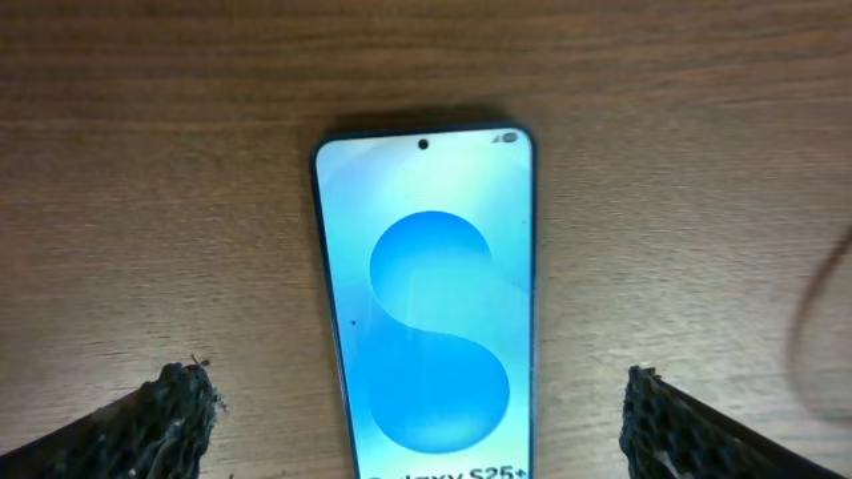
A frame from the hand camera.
> After a 16 centimetres push forward along its pointing axis, is the end effector still shy of the phone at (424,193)? (Y/N)
N
> Teleop check: in the wrist view, should I jog up or down to line up with the phone, and how far? In centimeters, please. Round it.
Around 2 centimetres up, I think.
